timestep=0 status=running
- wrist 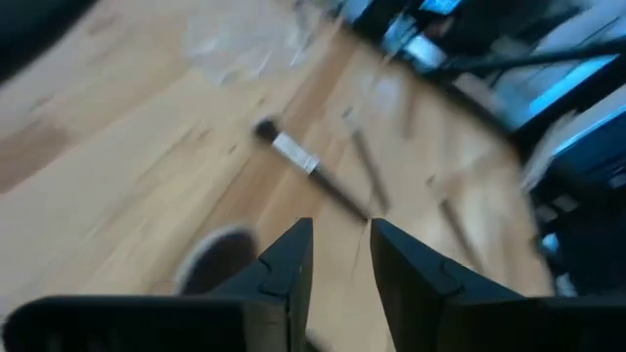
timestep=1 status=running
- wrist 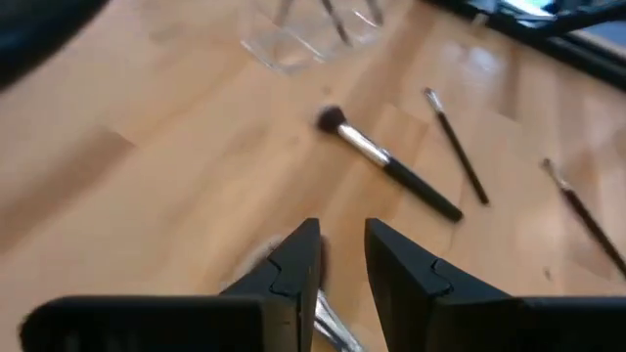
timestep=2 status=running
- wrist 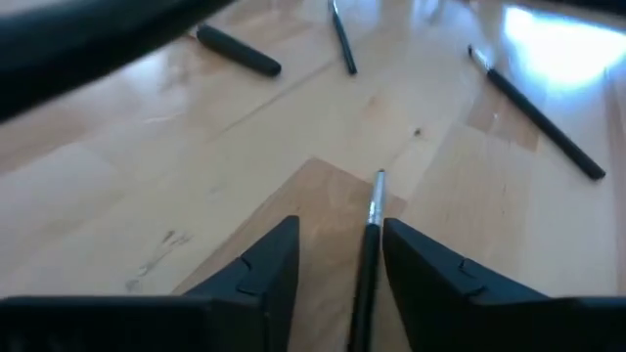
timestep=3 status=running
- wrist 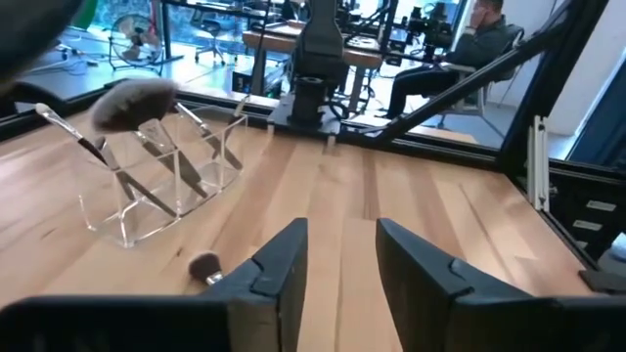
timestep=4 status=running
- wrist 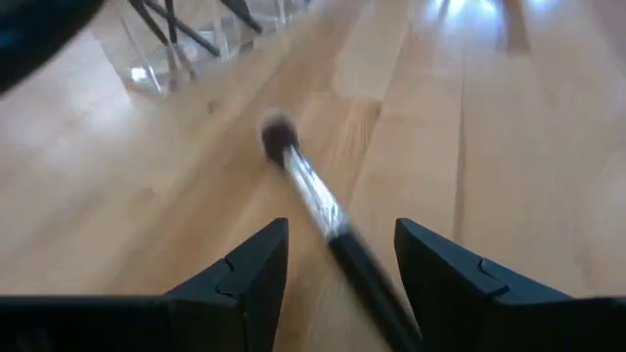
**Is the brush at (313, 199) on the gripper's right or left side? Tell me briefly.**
Confirmed: left.

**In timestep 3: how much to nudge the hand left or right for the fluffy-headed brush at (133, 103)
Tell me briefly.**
Should be 0.16 m to the left.

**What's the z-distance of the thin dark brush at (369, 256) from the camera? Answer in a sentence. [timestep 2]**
It's 0.10 m away.

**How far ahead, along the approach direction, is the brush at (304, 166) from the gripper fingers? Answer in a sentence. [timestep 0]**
It's 0.20 m.

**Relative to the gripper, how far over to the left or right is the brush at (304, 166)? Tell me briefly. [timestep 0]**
Just about 0.02 m to the left.

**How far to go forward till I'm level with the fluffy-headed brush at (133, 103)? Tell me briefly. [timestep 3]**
0.17 m forward.

